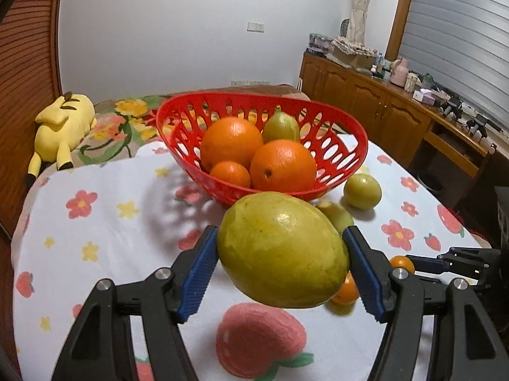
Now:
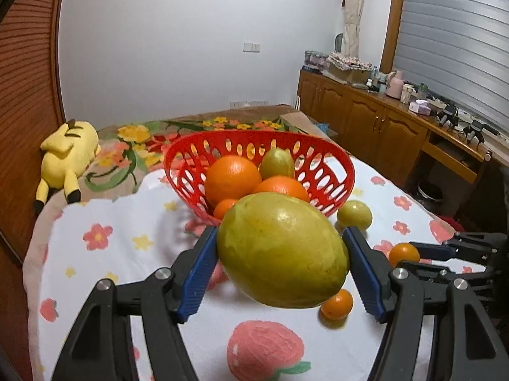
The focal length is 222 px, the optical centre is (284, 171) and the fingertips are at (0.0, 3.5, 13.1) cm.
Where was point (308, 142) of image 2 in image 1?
[316, 109]
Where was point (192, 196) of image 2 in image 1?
[186, 158]
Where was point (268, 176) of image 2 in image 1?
[271, 140]
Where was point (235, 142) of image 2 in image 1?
[237, 105]
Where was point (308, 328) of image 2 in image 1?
[311, 313]
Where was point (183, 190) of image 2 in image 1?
[177, 151]
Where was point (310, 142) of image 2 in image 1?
[317, 110]
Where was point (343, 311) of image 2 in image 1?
[352, 295]
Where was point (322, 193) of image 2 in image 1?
[329, 162]
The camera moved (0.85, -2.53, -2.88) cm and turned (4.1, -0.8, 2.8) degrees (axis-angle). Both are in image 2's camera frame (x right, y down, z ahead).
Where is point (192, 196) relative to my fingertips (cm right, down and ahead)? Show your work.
In image 1: (186, 158)
Lens distortion: too large to triangulate
Depth ~ 27.3 cm
Right of the camera ~ -12.0 cm
Down from the camera ~ 3.3 cm
From the fingertips = (right, down, depth) - fingertips = (-12.0, 3.3, 27.3) - (0.0, 3.5, 13.1) = (-12.0, -0.2, 14.2) cm
Would closing now pinch that exact spot? no
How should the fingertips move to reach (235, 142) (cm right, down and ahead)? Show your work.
In image 1: (237, 105)
Lens distortion: too large to triangulate
Depth ~ 37.2 cm
Right of the camera = (x - centre x) * depth / focal length = (235 - 284) * 37.2 / 222 = -8.2 cm
Down from the camera = (y - centre y) * depth / focal length = (142 - 171) * 37.2 / 222 = -4.9 cm
From the fingertips = (right, down, depth) - fingertips = (-8.2, -4.9, 37.2) - (0.0, 3.5, 13.1) = (-8.2, -8.4, 24.1) cm
Would closing now pinch that exact spot? no
